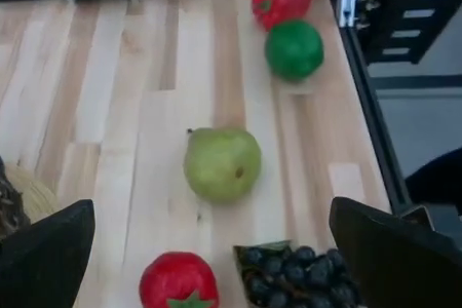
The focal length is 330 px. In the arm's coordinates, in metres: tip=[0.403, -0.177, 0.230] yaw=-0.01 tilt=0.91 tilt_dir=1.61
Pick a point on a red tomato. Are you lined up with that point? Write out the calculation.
Red tomato: pixel (179, 292)
Where the gripper would land if it went straight down: (209, 301)
Gap right in the picture ≈ -0.023 m
Gap up in the picture ≈ 0.006 m
Picture right, in the arm's axes = (cos(yaw), sin(yaw)) = (cos(-0.01), sin(-0.01)) = (1.000, -0.010)
Picture up, in the arm's axes = (-sin(yaw), cos(yaw)) = (0.010, 1.000)
Move = gap right * picture right + gap up * picture up = -0.023 * (1.000, -0.010) + 0.006 * (0.010, 1.000) = (-0.023, 0.006) m
New position = tip + move = (0.403, -0.177) + (-0.023, 0.006) = (0.380, -0.171) m
Distance to move = sqrt((-0.023)^2 + 0.006^2) = 0.024 m
Lined up (within 0.02 m)? 0.024 >= 0.02, so no
